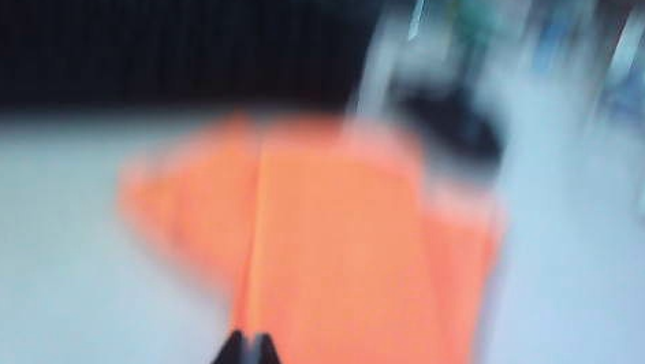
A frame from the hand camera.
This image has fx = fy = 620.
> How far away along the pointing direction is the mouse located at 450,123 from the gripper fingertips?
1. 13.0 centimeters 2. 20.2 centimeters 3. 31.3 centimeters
3
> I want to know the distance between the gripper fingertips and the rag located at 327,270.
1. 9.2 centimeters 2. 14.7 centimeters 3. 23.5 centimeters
3
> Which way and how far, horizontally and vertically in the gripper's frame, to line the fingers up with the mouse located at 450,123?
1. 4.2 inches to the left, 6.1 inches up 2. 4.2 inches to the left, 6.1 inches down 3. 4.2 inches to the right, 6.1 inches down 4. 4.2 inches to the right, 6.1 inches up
3
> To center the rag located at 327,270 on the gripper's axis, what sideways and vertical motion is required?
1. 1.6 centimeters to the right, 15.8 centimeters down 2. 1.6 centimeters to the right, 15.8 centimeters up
1
